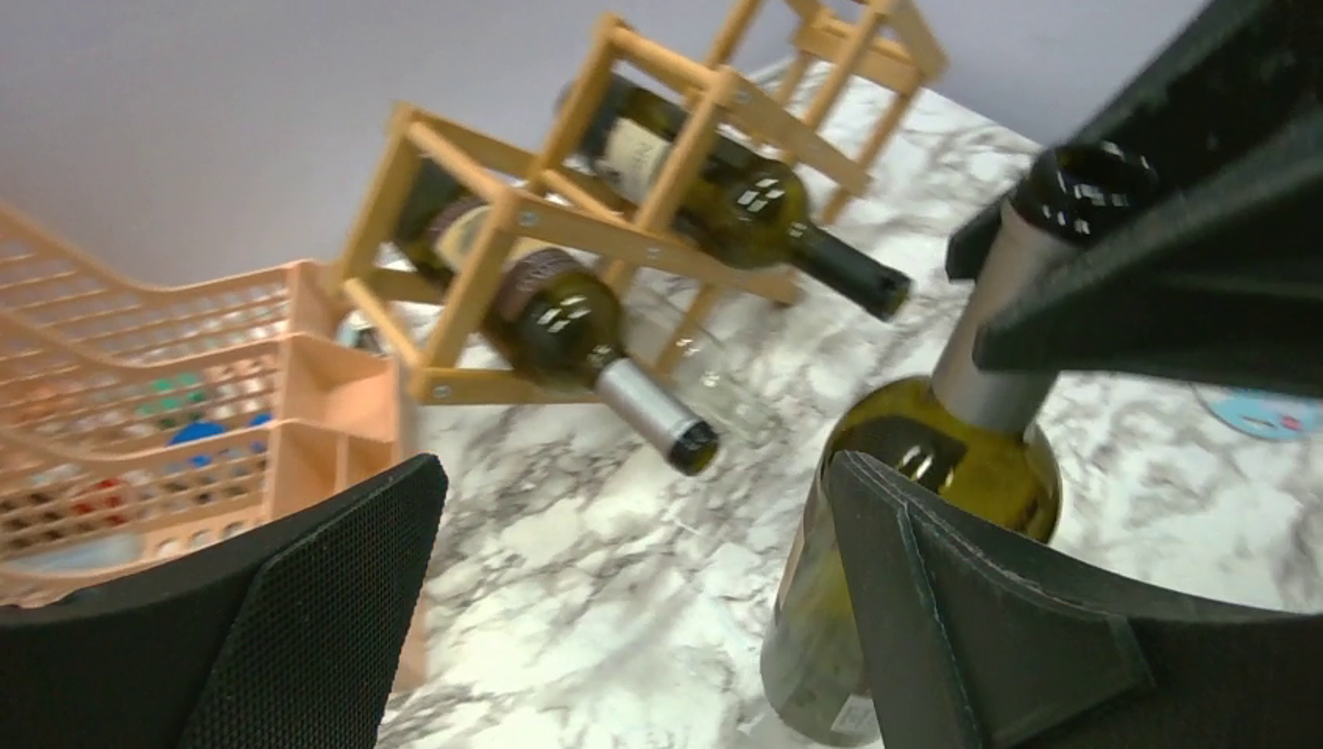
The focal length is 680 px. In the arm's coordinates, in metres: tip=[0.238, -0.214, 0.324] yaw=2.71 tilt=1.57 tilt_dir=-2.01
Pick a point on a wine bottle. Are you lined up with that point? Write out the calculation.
Wine bottle: at (944, 425)
Where the gripper would land, going straight down: below the picture
Error right in the picture ≈ 0.083 m
Error up in the picture ≈ 0.030 m
Picture right, in the arm's axes = (cos(yaw), sin(yaw)) = (cos(2.71), sin(2.71)) = (-0.908, 0.418)
Picture up, in the arm's axes = (-sin(yaw), cos(yaw)) = (-0.418, -0.908)
Move = error right × picture right + error up × picture up = 0.083 × (-0.908, 0.418) + 0.030 × (-0.418, -0.908) = (-0.088, 0.007) m
Target = tip + move = (0.238, -0.214) + (-0.088, 0.007) = (0.150, -0.207) m
Length of the move = √((-0.088)² + 0.007²) = 0.088 m
Lined up (within 0.02 m)? 0.088 ≥ 0.02, so no
